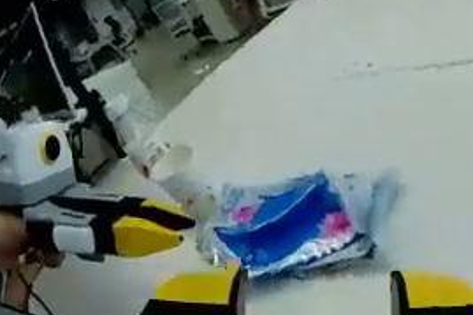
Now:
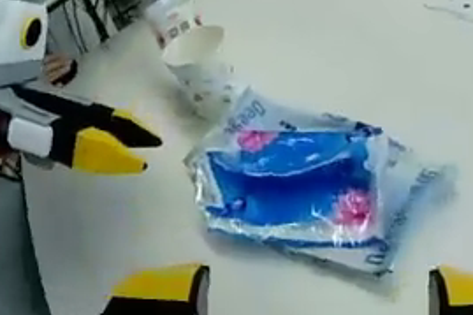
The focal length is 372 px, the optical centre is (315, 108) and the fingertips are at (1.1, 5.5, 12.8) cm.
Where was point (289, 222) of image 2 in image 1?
[291, 252]
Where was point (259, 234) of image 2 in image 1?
[273, 269]
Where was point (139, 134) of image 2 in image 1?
[167, 217]
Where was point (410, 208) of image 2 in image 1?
[376, 207]
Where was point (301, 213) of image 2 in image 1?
[298, 243]
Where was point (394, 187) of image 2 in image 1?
[358, 200]
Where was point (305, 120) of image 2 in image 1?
[276, 188]
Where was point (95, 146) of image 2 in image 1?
[133, 231]
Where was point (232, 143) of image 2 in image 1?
[230, 220]
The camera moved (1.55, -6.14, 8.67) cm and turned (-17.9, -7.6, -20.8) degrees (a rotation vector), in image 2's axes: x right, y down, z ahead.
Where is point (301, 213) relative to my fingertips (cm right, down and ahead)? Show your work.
Match in image 1: (298, 243)
Lens distortion: small
Corrected for the turn = (298, 243) rotated by (17.9, 7.6, 20.8) degrees = (322, 118)
Parallax in y = 118 - 213 = -95 px
Pixels from centre = 118 - 108 = 10 px
Depth = (focal length * move down - pixels from centre * move ahead) / parallax = (372 * (-6.14) - 10 * 8.67) / (-95) = (-2284.08 - 86.7) / (-95) = -2370.78 / (-95) = 25.0 cm
Right of the camera: about -0.9 cm
Down from the camera: about 7.3 cm
Offset = (right, down, depth) - fingertips = (-0.9, 7.3, 25.0) - (1.1, 5.5, 12.8) = (-2.0, 1.8, 12.2) cm
Would closing now pinch that exact spot? no
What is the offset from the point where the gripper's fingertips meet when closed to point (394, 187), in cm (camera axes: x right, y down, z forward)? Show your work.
Match in image 1: (358, 200)
Lens distortion: small
Corrected for the turn = (358, 200) rotated by (17.9, 7.6, 20.8) degrees = (392, 103)
Parallax in y = 103 - 187 = -84 px
Pixels from centre = 103 - 108 = -5 px
Depth = (focal length * move down - pixels from centre * move ahead) / parallax = (372 * (-6.14) - (-5) * 8.67) / (-84) = (-2284.08 - (-43.35)) / (-84) = -2240.73 / (-84) = 26.7 cm
Right of the camera: about 5.9 cm
Down from the camera: about 5.9 cm
Offset = (right, down, depth) - fingertips = (5.9, 5.9, 26.7) - (1.1, 5.5, 12.8) = (4.8, 0.4, 13.9) cm
Would closing now pinch that exact spot? no
